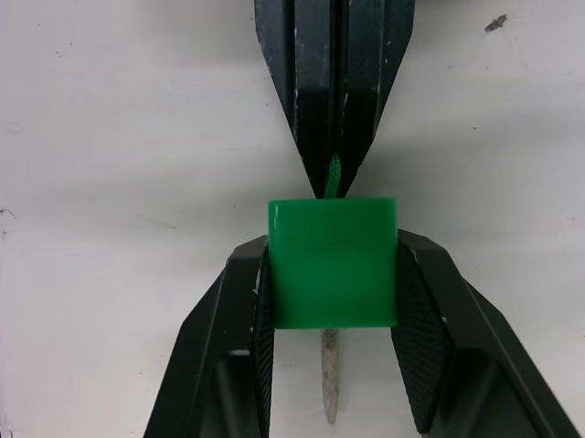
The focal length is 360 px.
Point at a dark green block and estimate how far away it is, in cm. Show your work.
Location: (332, 246)
Edge pixels: (333, 199), (333, 327)
Span in pixels = 327 - 199 = 128 px
Real span ~ 2.8 cm
Depth = focal length * real span / span in pixels = 360 * 2.8 / 128 = 7.9 cm
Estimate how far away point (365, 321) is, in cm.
7.8
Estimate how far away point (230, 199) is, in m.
0.103
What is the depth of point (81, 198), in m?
0.104
